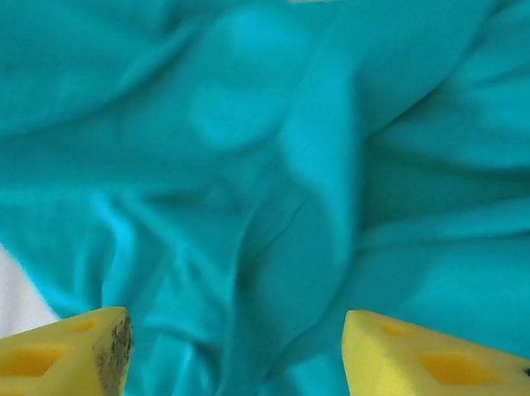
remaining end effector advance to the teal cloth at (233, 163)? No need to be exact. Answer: 118 mm
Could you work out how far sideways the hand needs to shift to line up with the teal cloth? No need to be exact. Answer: 2 mm left
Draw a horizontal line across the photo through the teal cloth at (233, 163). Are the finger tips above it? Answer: no
